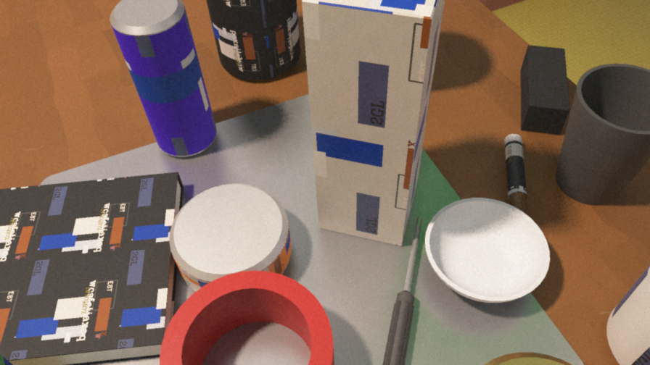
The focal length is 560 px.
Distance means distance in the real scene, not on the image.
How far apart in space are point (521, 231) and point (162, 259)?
0.260m

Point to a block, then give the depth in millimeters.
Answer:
(544, 90), 485 millimeters

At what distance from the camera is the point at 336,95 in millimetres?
322

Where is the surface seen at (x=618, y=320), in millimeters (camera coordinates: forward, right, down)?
(355, 186, 88)

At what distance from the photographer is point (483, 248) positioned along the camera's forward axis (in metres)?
0.415

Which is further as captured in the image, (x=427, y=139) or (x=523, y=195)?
(x=427, y=139)

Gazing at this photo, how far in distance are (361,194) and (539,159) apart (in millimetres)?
182

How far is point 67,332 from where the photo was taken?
36.6 centimetres

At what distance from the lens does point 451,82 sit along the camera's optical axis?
54.1 cm

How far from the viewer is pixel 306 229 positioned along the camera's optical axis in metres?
0.435

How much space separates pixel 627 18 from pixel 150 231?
219.7 cm

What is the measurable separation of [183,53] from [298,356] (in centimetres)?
23.2

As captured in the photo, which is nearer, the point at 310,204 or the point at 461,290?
the point at 461,290

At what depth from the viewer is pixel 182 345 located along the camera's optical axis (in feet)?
1.078

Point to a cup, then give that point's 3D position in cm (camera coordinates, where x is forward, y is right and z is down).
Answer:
(601, 143), at (38.7, 19.1, -2.7)

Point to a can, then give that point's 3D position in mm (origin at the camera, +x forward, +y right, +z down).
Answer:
[166, 73], at (413, -117, -81)

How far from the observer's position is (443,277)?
0.375 meters

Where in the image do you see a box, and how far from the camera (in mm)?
(369, 108), 323 mm

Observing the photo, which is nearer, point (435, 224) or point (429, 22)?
point (429, 22)

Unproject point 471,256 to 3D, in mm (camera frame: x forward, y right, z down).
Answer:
(411, 107, 54)

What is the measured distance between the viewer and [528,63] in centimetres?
50.9
